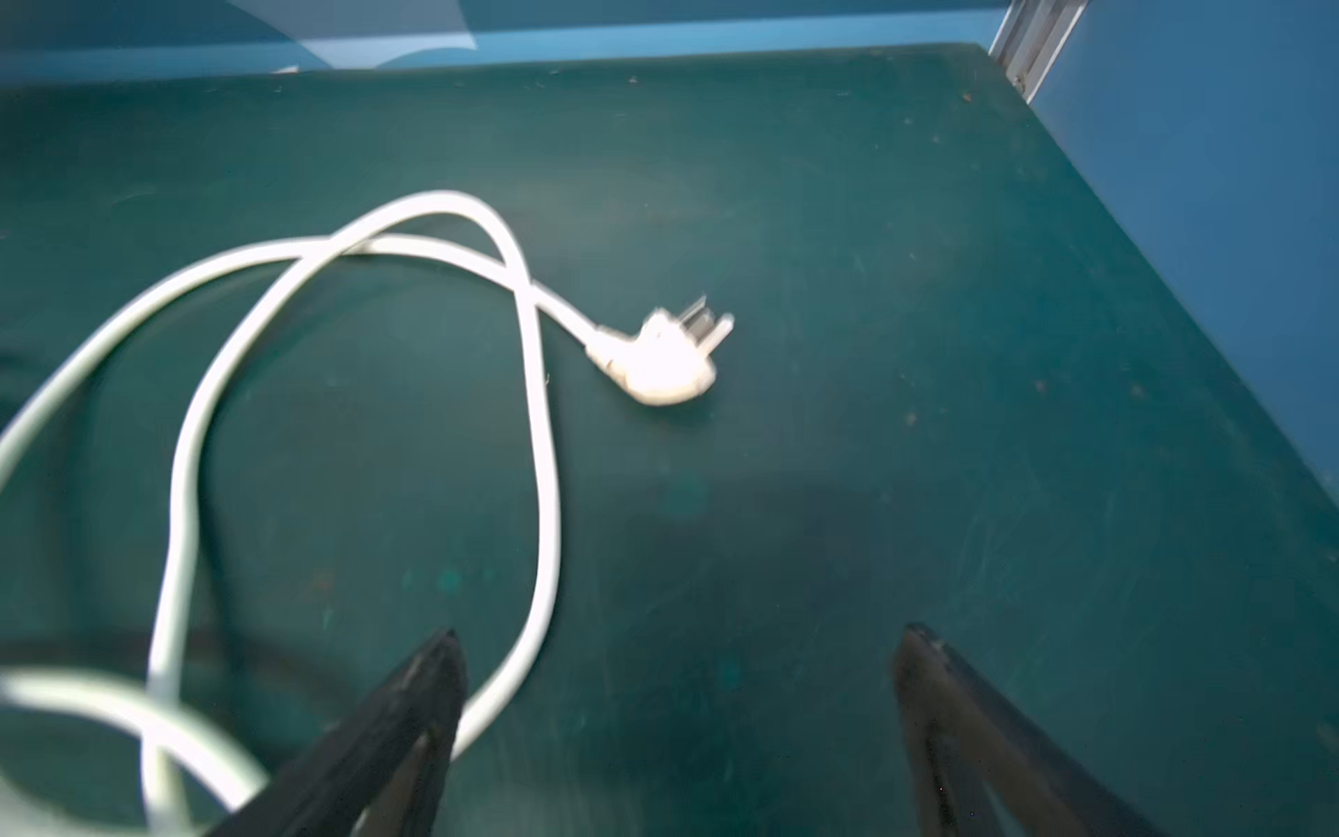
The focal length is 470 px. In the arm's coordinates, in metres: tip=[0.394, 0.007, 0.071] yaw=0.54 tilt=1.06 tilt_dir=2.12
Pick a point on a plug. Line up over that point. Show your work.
Plug: at (664, 360)
Going straight down, the gripper lands at: (676, 685)
Offset right in the picture: about -0.004 m
Offset up in the picture: about 0.100 m
Picture right, in the arm's axes = (cos(yaw), sin(yaw)) = (cos(0.54), sin(0.54)) = (0.858, 0.514)
Picture up, in the arm's axes = (-sin(yaw), cos(yaw)) = (-0.514, 0.858)
Move = offset right * picture right + offset up * picture up = -0.004 * (0.858, 0.514) + 0.100 * (-0.514, 0.858) = (-0.055, 0.084) m
Target = tip + move = (0.394, 0.007) + (-0.055, 0.084) = (0.339, 0.091) m
Distance to move = sqrt((-0.055)^2 + 0.084^2) = 0.100 m
Lined up to begin with (within 0.02 m)? 0.100 >= 0.02, so no
